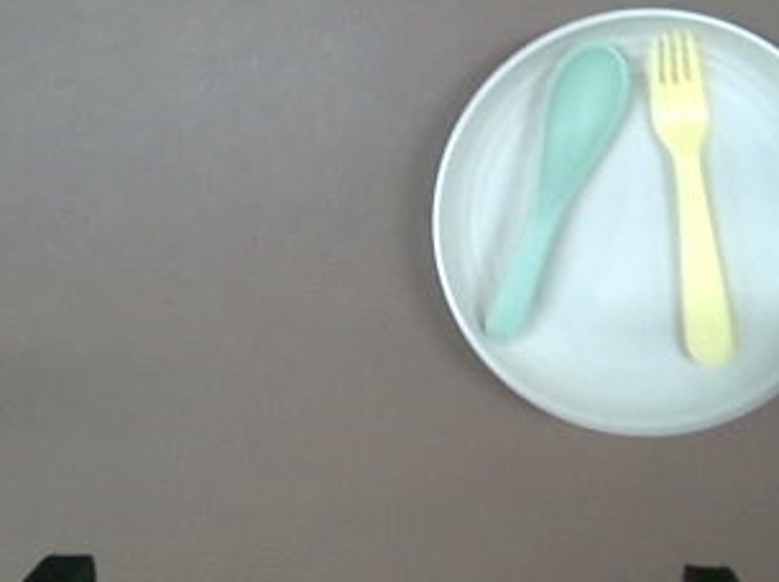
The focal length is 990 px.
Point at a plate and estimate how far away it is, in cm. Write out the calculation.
Pixel: (650, 223)
Endpoints: (650, 11), (650, 435)
Size in the image = 435 - 11 = 424 px
True size: about 20.4 cm
Depth = focal length * true size / size in the image = 990 * 20.4 / 424 = 47.6 cm
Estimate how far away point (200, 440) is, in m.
0.521
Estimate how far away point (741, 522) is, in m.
0.503
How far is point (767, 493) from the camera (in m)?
0.499
